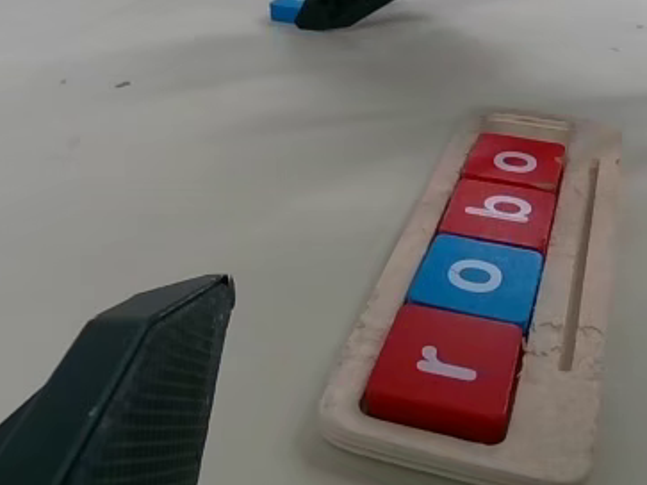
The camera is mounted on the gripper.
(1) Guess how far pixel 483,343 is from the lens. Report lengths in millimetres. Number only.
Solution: 167
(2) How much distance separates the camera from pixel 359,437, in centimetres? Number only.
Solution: 15.0
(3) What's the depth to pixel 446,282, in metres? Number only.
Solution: 0.187
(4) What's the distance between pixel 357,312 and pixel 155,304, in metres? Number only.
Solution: 0.110
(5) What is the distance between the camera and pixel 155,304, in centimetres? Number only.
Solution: 8.4
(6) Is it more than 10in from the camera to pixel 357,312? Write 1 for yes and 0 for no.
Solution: 0
